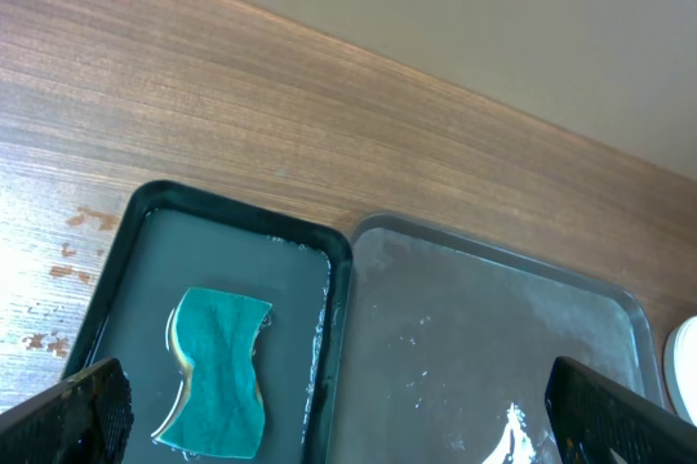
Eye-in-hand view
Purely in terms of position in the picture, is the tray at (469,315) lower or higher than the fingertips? higher
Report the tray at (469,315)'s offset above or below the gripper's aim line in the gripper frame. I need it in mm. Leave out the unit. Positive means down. 198
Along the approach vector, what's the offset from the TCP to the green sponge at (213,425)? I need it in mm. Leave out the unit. 129
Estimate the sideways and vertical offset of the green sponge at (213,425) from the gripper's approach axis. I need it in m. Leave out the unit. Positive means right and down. [-0.086, 0.175]
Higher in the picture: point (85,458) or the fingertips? the fingertips
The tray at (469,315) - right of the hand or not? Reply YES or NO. YES
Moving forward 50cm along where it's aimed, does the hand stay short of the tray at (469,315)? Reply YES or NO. NO
